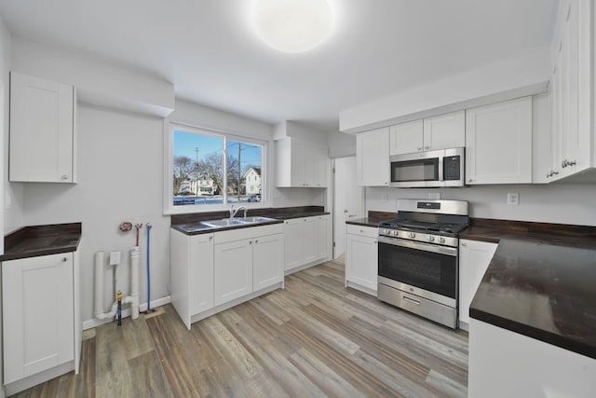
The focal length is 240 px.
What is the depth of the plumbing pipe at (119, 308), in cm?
236.5
